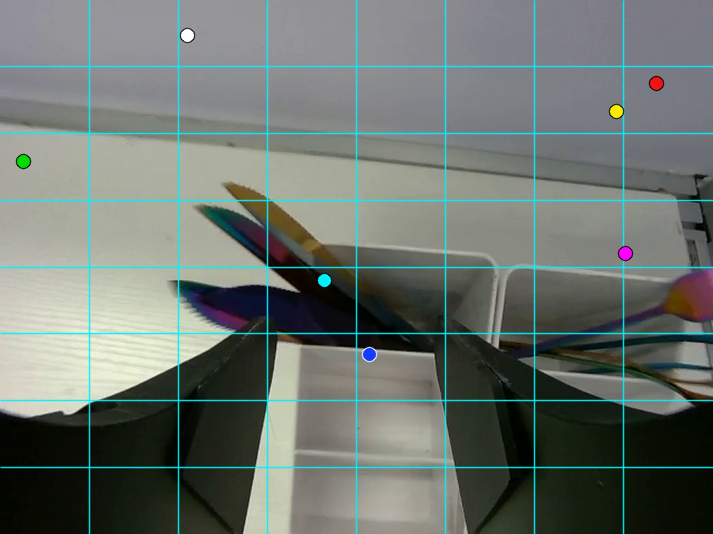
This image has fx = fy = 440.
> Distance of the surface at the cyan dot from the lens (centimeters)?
20.4
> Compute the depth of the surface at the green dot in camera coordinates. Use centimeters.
36.7
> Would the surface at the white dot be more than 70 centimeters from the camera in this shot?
No
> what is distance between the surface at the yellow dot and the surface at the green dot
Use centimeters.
49.3
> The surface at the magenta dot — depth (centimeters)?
37.0
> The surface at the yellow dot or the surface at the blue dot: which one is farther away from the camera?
surface at the yellow dot
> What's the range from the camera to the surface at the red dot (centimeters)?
32.1
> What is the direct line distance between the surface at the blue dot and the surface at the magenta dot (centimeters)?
27.5
